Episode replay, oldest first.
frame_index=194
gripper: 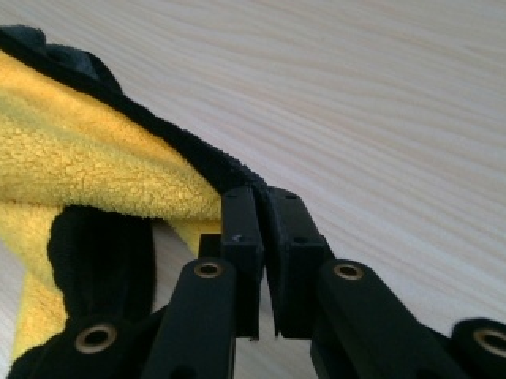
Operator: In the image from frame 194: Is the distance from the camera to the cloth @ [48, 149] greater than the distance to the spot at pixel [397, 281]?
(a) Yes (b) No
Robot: b
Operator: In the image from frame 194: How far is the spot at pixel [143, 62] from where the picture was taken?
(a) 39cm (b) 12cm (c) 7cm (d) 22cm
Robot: d
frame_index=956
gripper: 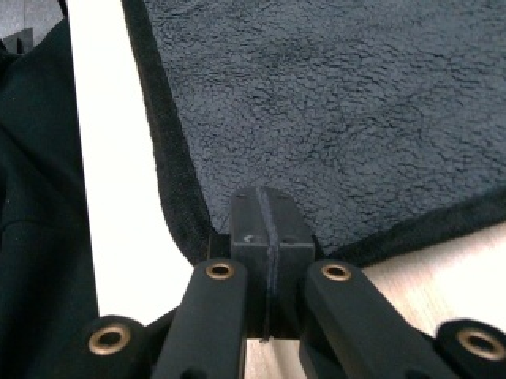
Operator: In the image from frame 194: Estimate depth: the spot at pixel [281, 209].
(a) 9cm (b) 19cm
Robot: a
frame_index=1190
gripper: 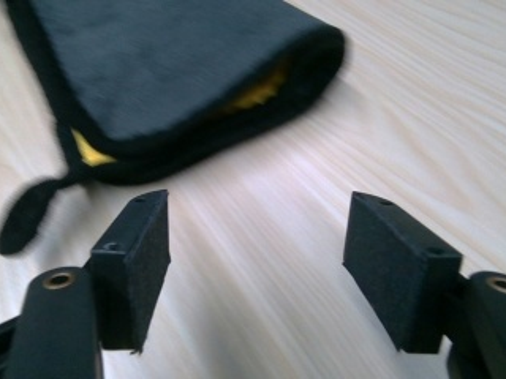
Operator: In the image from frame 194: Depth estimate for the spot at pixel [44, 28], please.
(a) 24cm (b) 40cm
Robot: a
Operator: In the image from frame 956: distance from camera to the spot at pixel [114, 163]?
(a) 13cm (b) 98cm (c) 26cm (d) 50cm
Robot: a
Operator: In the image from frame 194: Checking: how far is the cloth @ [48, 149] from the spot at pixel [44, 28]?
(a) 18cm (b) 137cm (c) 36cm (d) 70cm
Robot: a
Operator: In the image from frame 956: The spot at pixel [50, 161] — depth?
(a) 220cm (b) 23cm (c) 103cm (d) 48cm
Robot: b
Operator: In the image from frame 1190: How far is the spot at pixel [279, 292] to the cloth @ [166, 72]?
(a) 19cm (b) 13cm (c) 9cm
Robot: b
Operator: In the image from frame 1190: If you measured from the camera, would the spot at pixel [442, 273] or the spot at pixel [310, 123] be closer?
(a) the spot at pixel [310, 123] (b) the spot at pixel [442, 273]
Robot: b
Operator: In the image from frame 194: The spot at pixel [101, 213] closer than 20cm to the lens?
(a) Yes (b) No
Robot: a
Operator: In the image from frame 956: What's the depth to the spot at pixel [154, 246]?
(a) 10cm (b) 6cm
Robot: a
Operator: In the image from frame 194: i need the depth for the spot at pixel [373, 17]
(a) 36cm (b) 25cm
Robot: b
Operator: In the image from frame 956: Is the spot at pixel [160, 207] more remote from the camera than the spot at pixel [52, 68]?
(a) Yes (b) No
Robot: b
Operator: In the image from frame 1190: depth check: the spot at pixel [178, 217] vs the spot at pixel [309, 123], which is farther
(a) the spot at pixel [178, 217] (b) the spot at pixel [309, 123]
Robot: b
